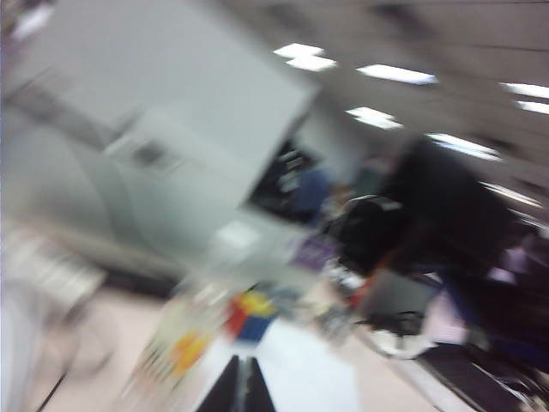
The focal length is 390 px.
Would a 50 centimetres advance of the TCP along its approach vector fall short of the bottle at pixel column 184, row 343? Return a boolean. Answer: False
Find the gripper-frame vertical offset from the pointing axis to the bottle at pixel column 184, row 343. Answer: 22.8 centimetres down.
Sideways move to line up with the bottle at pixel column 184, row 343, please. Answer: 8.9 centimetres to the left.
